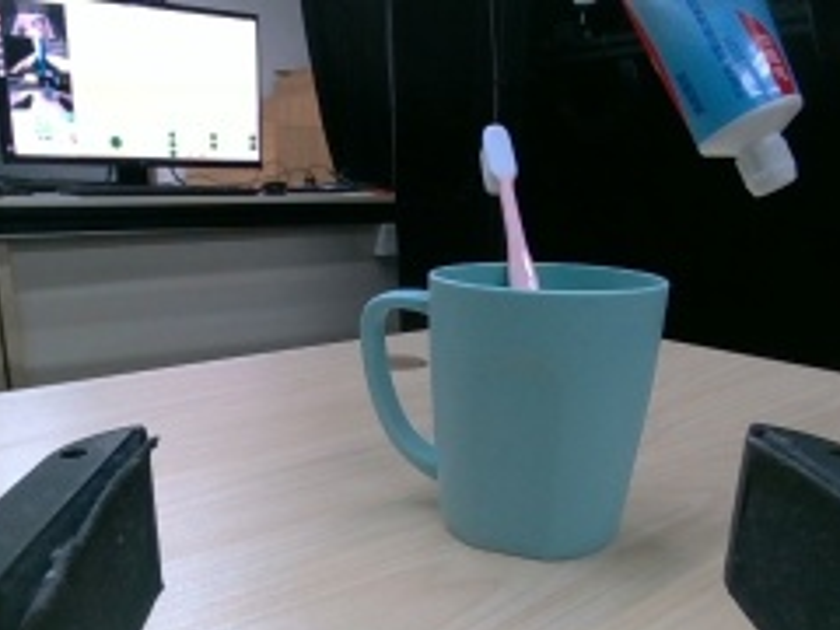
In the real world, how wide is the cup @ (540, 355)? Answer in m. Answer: Roughly 0.108 meters
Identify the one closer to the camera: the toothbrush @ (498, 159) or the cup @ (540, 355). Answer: The cup
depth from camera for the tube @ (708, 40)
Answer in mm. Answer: Roughly 277 millimeters
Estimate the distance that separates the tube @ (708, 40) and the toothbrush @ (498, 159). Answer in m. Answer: Roughly 0.092 meters
